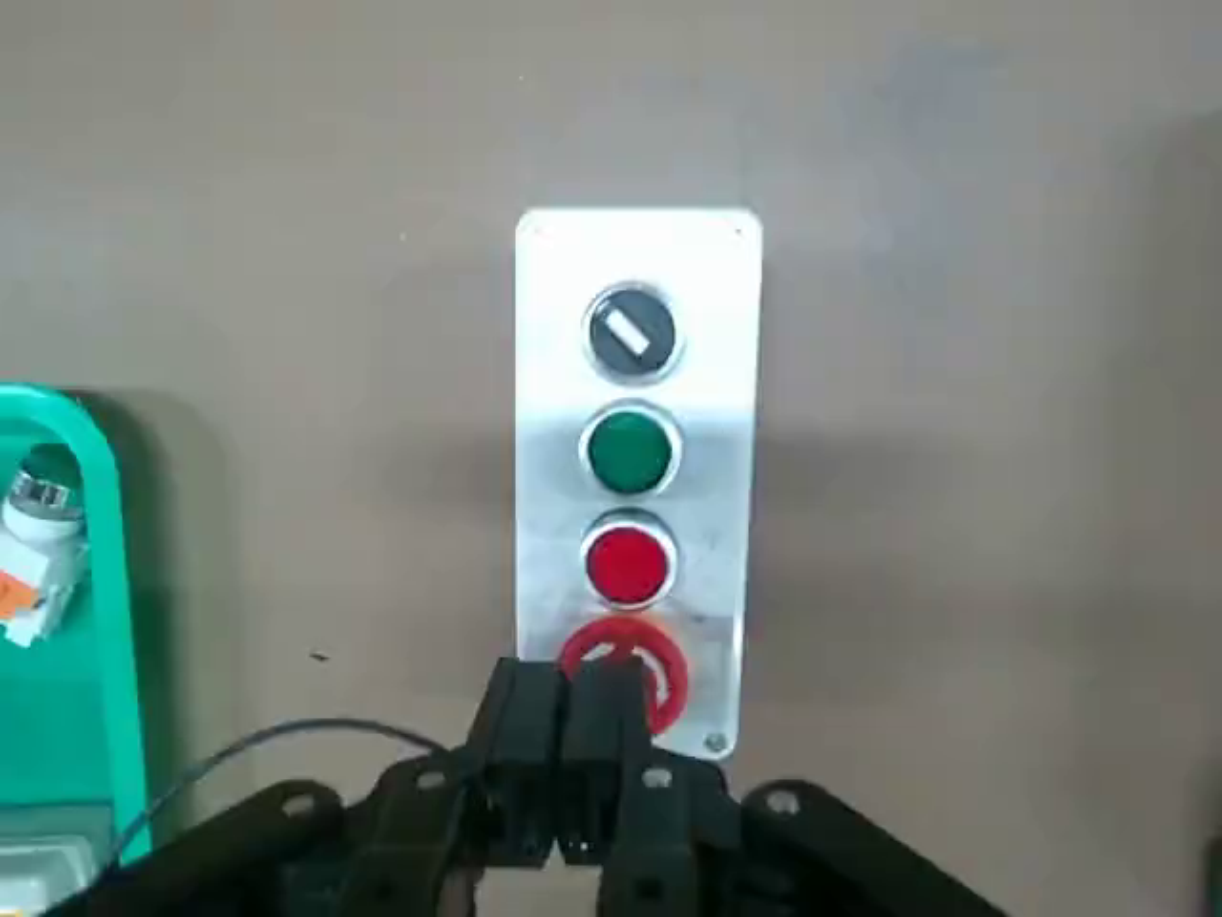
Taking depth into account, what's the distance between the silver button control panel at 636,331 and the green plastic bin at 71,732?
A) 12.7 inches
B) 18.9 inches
A
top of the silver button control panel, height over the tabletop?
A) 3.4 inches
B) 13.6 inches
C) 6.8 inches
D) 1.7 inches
A
